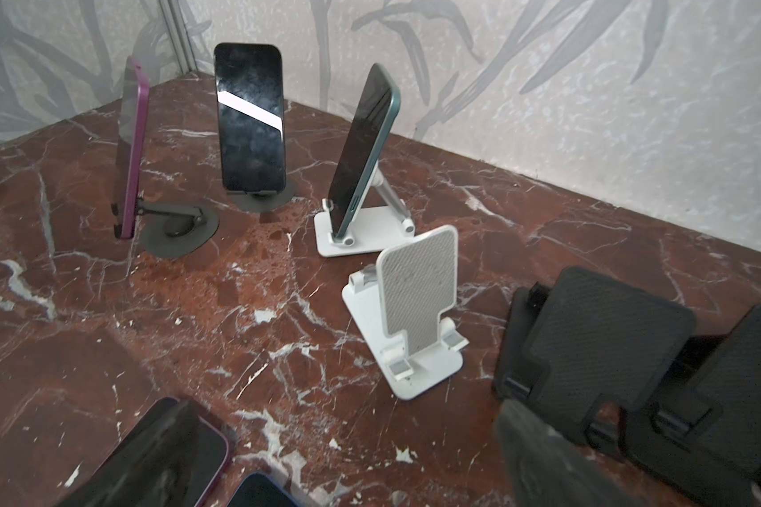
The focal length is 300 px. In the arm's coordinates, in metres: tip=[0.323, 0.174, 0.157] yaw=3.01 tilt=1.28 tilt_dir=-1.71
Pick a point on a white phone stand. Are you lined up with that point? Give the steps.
White phone stand: pixel (345, 245)
Going straight down, the gripper lands at: (344, 500)
Offset right in the image ~ -0.002 m
Offset up in the image ~ 0.196 m
Image right, in the arm's axes = (cos(yaw), sin(yaw)) = (cos(3.01), sin(3.01)) = (-0.991, 0.131)
Image up, in the arm's axes = (-sin(yaw), cos(yaw)) = (-0.131, -0.991)
Move = offset right * image right + offset up * image up = -0.002 * (-0.991, 0.131) + 0.196 * (-0.131, -0.991) = (-0.024, -0.194) m
Goal = tip + move = (0.323, 0.174) + (-0.024, -0.194) = (0.299, -0.020) m
Distance to move = sqrt((-0.024)**2 + (-0.194)**2) = 0.195 m
Lined up (within 0.02 m)? 0.195 >= 0.02, so no
